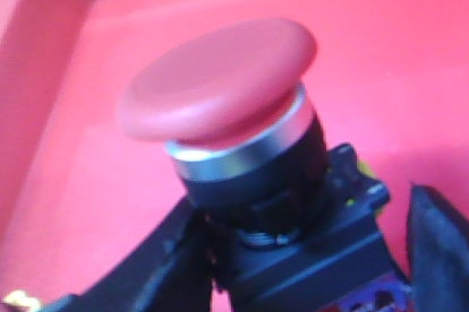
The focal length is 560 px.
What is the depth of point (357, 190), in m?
0.108
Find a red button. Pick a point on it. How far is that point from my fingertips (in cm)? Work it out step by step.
Where the fingertips would meet: at (318, 233), depth ≈ 11.7 cm
Red button: at (219, 87), depth ≈ 9.4 cm
Forward = object depth - fingertip depth = 9.4 - 11.7 = -2.3 cm
Right of the fingertips ≈ -1.7 cm
Down from the fingertips ≈ -3.1 cm
Total distance = √(forward² + right² + down²) = √((-2.3)² + (-1.7)² + (-3.1)²) = 4.2 cm
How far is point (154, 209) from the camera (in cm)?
19.0
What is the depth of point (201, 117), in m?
0.092
